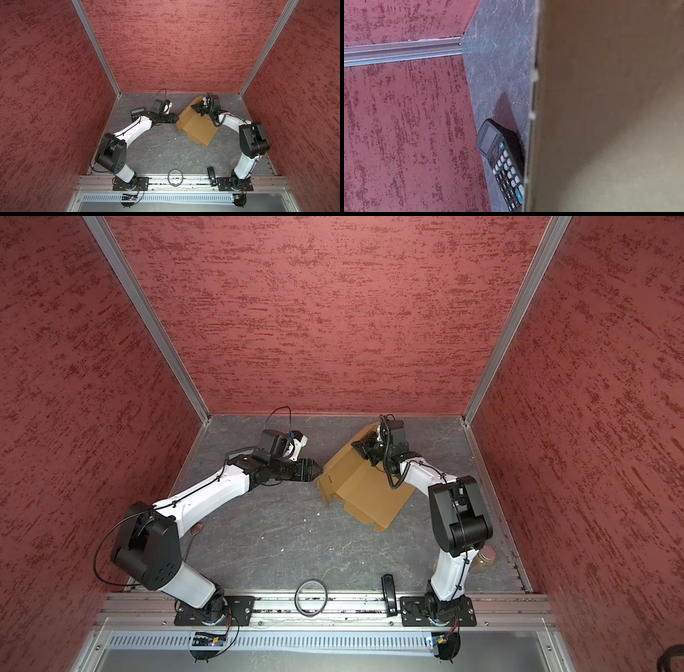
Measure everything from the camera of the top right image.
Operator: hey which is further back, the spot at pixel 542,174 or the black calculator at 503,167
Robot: The black calculator at 503,167.
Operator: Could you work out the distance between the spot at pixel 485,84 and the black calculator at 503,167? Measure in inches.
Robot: Approximately 6.7in.
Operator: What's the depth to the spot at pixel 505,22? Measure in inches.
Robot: Approximately 18.3in.
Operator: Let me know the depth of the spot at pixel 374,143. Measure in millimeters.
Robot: Approximately 711mm.
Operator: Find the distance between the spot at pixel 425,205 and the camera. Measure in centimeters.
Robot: Approximately 72.7cm.
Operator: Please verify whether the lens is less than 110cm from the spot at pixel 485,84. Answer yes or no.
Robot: Yes.
